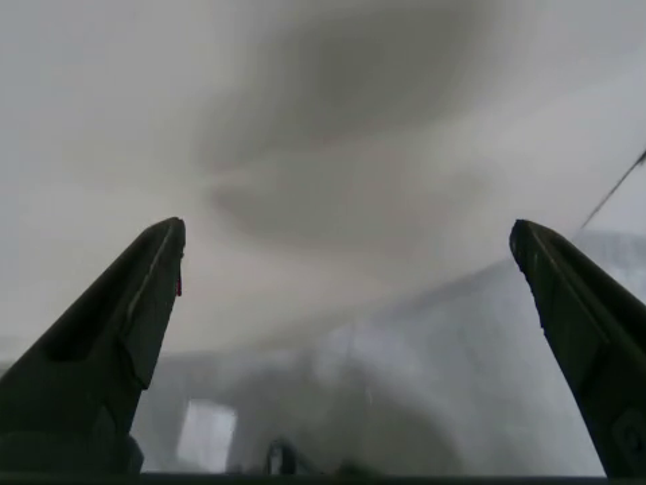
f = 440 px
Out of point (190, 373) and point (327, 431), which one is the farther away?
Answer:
Point (190, 373).
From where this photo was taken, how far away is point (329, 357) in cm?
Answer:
About 70.5 cm.
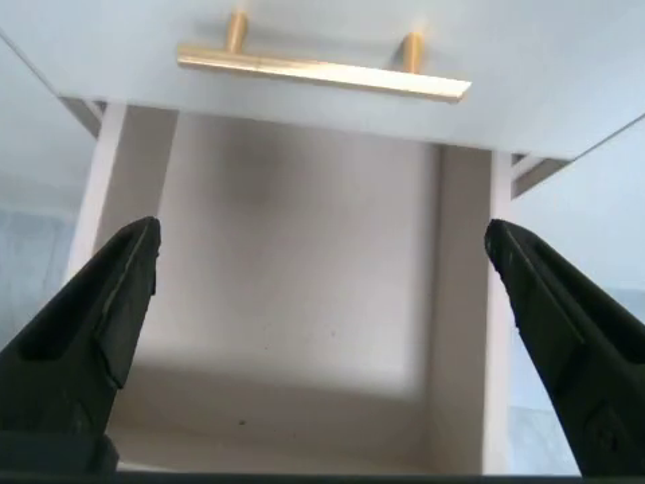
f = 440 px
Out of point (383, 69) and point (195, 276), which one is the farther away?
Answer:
Point (195, 276).
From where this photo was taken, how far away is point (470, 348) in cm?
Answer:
About 39.6 cm.
